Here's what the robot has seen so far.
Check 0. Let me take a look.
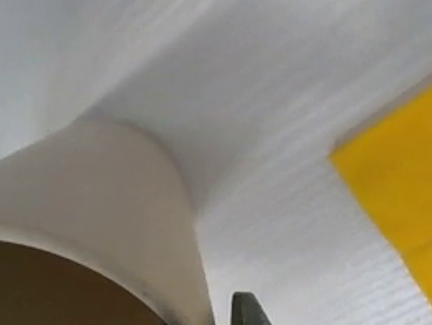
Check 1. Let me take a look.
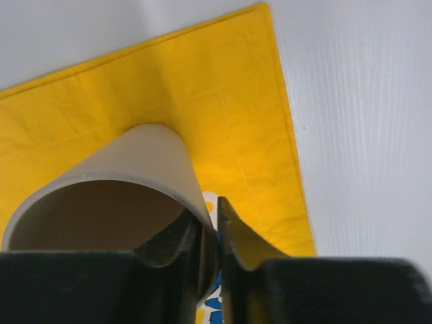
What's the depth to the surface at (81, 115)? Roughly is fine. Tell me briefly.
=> It's 20 cm away.
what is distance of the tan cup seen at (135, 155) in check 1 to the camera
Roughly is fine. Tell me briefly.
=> I'd say 12 cm.
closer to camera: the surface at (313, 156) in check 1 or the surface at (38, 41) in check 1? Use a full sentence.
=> It looks like the surface at (38, 41) in check 1 is nearer.
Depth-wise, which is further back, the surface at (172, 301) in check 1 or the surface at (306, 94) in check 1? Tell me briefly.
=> The surface at (306, 94) in check 1 sits farther back.
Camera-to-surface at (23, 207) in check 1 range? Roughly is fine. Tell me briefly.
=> Its depth is about 10 cm.
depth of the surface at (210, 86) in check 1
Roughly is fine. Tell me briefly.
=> Roughly 20 cm from the viewpoint.
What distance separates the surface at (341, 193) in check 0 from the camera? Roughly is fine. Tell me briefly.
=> It's roughly 21 cm from the lens.
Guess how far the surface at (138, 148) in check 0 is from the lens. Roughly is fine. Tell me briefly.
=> 21 cm.
